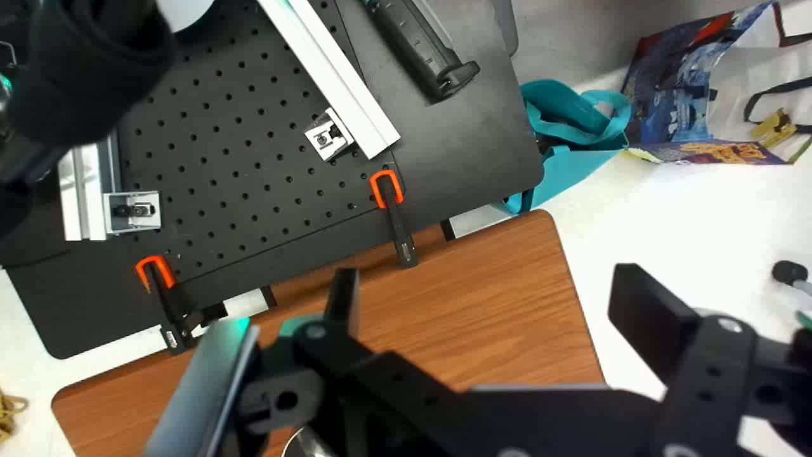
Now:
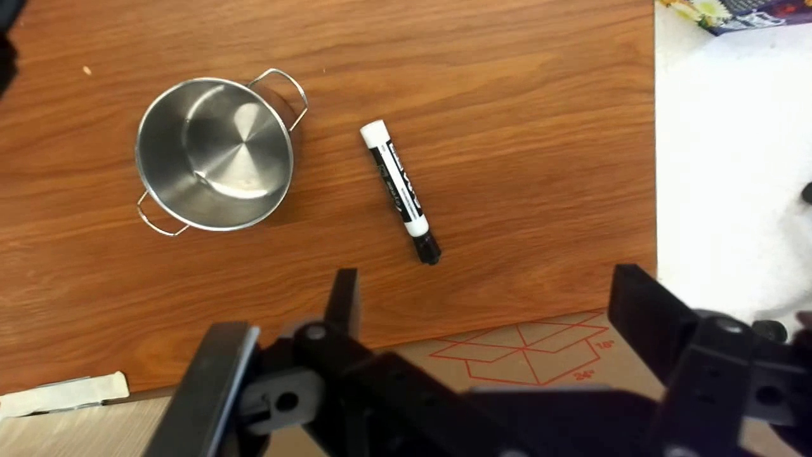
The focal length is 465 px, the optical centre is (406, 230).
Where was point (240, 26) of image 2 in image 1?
hidden
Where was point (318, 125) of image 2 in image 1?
hidden
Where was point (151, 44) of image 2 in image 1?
hidden
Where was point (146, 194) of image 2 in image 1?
out of view
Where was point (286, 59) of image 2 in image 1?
hidden
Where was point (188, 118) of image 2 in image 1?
hidden
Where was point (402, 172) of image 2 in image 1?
hidden
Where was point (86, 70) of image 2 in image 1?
hidden
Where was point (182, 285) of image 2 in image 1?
out of view
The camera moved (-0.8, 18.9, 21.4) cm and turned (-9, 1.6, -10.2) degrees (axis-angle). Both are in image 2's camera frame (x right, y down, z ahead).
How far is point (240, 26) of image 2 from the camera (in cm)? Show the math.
In image 1: hidden, so can't triangulate
Depth by eye ≈ 33.1 cm
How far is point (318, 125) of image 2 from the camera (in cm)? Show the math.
In image 1: hidden, so can't triangulate
Depth by eye ≈ 35.2 cm
